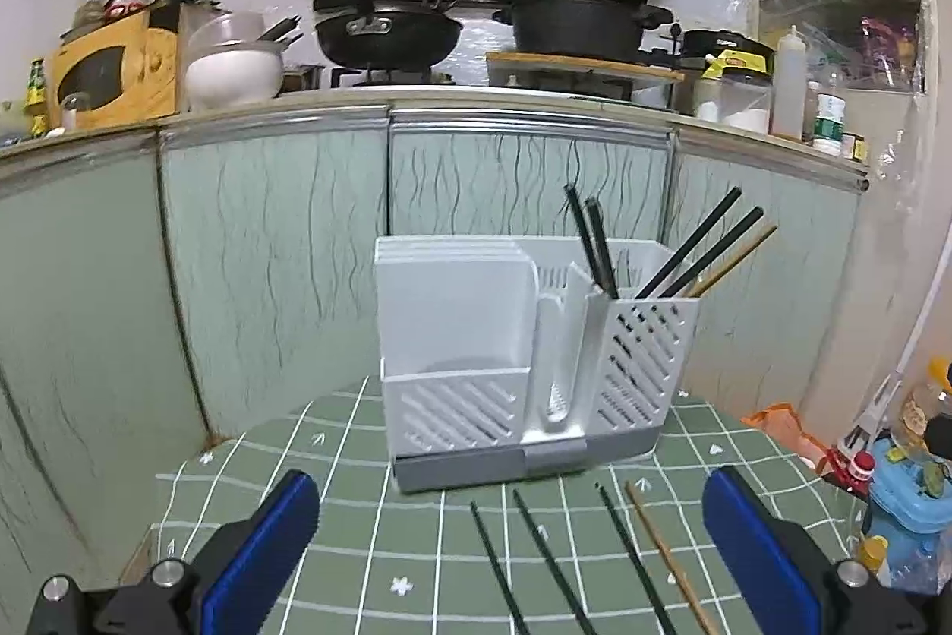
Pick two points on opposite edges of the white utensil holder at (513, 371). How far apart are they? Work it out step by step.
Real size ≈ 19.1 cm
Edge pixels: (535, 238), (544, 473)
Size in the image = √((544 − 535)² + (473 − 238)²) = 235 px
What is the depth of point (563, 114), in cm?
65.3
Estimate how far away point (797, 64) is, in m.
0.655
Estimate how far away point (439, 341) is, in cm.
32.6
